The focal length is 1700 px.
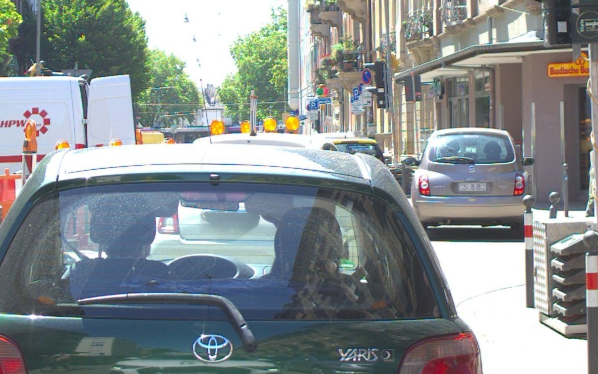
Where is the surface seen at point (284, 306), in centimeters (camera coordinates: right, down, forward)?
(-4, 34, 484)

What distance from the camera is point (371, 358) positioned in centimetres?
447

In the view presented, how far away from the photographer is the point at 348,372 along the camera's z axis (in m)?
4.47

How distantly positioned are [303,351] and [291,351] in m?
0.05

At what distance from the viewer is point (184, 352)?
4.40m

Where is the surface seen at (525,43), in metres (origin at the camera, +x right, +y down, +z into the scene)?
(4.44, -2.79, 33.46)

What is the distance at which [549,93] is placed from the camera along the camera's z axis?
1362 inches

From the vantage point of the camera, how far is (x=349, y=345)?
4.50 m

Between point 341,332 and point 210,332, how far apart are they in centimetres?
36

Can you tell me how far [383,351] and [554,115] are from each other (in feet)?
100

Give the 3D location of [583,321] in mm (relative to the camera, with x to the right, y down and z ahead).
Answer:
(2112, 991, 12727)

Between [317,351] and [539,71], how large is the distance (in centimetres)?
3146

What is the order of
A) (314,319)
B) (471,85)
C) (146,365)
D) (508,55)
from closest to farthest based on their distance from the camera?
(146,365) < (314,319) < (508,55) < (471,85)

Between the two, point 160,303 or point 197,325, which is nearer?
point 197,325

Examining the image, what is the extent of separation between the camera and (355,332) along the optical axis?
15.1 ft

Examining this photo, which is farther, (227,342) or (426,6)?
(426,6)

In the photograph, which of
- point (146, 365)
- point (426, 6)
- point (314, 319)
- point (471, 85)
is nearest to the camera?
point (146, 365)

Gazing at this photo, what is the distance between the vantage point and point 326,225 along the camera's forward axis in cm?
555

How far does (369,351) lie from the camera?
178 inches

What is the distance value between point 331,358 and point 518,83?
34.7 metres

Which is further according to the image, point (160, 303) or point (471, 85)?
point (471, 85)

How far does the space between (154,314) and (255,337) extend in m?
0.37

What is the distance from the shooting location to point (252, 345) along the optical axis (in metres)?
4.44
